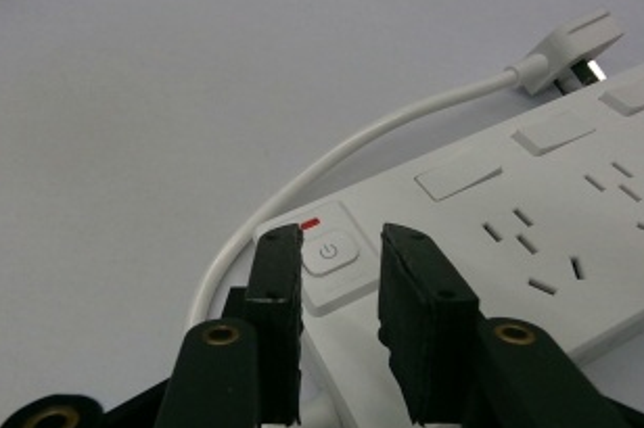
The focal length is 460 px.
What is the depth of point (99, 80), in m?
0.271
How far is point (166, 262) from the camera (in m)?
0.185
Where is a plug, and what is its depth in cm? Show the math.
Position in the image: (565, 51)
Edges: (519, 83), (622, 32)
Span in pixels = sqrt((622 - 519)**2 + (83 - 32)**2) = 115 px
Actual span ~ 5.0 cm
Depth = focal length * actual span / span in pixels = 460 * 5.0 / 115 = 20.0 cm
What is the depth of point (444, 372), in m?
0.075
